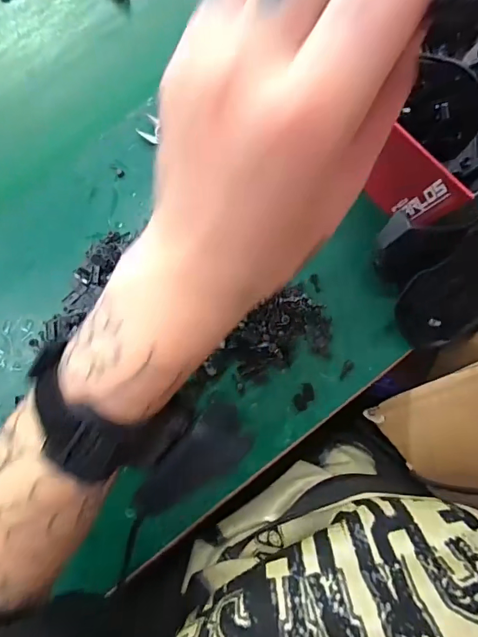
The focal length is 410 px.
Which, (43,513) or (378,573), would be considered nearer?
(43,513)

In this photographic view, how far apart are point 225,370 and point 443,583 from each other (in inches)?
7.19

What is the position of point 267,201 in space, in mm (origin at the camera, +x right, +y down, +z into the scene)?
(8, -34, 116)

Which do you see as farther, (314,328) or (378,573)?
(314,328)

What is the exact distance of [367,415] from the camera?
38.9 cm

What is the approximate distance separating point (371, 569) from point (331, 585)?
22 millimetres

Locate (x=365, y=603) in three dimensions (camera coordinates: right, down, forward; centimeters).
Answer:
(6.0, 13.5, 20.5)

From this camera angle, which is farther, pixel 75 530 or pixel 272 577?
pixel 272 577

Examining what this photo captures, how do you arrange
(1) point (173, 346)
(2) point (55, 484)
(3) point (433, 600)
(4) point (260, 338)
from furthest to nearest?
(4) point (260, 338), (3) point (433, 600), (2) point (55, 484), (1) point (173, 346)

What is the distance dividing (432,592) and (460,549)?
29 mm

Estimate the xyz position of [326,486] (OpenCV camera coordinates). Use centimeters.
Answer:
(7.7, 14.8, 37.3)

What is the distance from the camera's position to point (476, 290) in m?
0.302

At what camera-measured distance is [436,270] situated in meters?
0.288

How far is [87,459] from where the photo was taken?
0.556 feet

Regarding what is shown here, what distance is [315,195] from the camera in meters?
0.117

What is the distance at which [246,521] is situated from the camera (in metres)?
0.354

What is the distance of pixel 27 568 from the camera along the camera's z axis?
0.189 m

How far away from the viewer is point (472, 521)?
0.757 ft

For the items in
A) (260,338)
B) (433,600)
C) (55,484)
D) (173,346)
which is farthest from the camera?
(260,338)

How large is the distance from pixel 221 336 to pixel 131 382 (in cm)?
4.0

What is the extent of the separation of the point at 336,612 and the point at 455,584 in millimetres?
57

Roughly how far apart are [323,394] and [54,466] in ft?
0.693

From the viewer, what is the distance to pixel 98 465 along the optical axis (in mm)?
170
